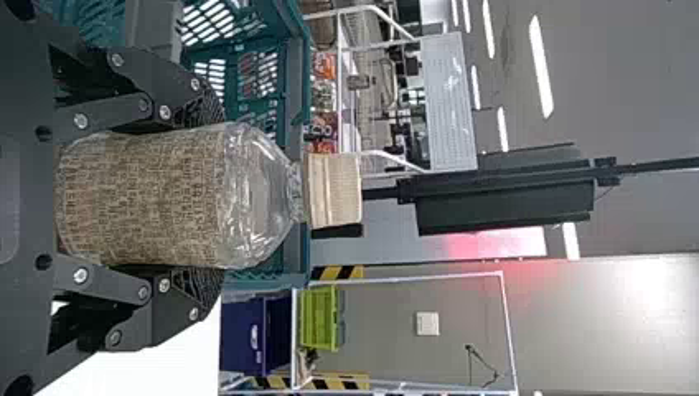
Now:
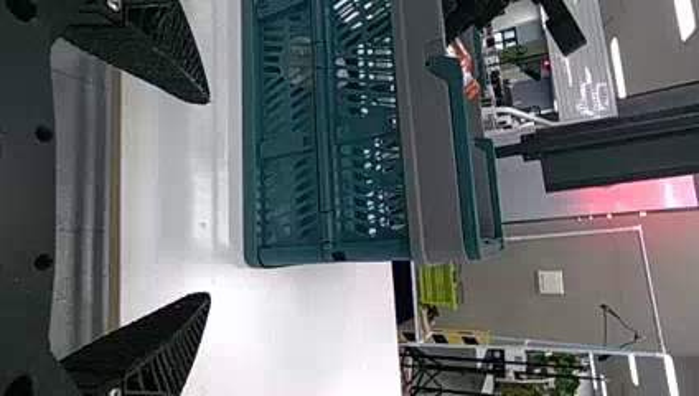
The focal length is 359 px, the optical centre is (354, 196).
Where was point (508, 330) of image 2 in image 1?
[387, 373]
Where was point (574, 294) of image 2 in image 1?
[447, 335]
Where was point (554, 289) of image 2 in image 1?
[431, 330]
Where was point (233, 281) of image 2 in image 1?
out of view
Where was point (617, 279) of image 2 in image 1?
[483, 321]
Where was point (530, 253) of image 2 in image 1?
[410, 294]
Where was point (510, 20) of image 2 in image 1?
[420, 80]
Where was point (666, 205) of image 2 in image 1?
[523, 253]
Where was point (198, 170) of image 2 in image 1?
out of view
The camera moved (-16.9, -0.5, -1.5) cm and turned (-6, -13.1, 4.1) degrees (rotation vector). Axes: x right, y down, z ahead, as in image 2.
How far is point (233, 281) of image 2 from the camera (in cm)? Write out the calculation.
Same point in image 1: out of view, so can't triangulate
Estimated depth ≈ 38.0 cm
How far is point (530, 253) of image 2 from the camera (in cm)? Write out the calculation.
Same point in image 1: (410, 294)
Lens distortion: small
Without the rotation = (410, 294) rotated by (6, 13.1, -4.1) degrees = (502, 252)
Shift in x = 502 - 530 = -28 px
Pixels from centre = 502 - 354 = 148 px
Depth = (focal length * move right - pixels from centre * move ahead) / shift = (359 * (-16.9) - 148 * (-1.5)) / (-28) = (-6067.1 - (-222)) / (-28) = -5845.1 / (-28) = 208.8 cm
